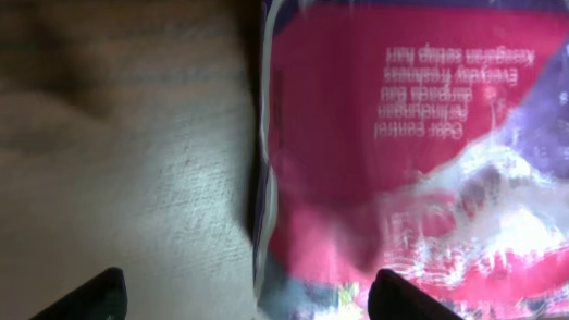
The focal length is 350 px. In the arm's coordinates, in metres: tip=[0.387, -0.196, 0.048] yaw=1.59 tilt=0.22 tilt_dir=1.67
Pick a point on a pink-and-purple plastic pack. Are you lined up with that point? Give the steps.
Pink-and-purple plastic pack: pixel (380, 191)
Spot straight below the gripper: (215, 188)
Gap right in the image ~ 0.037 m
Gap up in the image ~ 0.024 m
Image right, in the arm's axes = (cos(yaw), sin(yaw)) = (cos(1.59), sin(1.59)) = (-0.019, 1.000)
Image up, in the arm's axes = (-sin(yaw), cos(yaw)) = (-1.000, -0.019)
Move = gap right * image right + gap up * image up = 0.037 * (-0.019, 1.000) + 0.024 * (-1.000, -0.019) = (-0.025, 0.037) m
New position = tip + move = (0.387, -0.196) + (-0.025, 0.037) = (0.362, -0.159) m
Distance to move = sqrt((-0.025)**2 + 0.037**2) = 0.045 m
Lined up (within 0.02 m)? 0.045 >= 0.02, so no
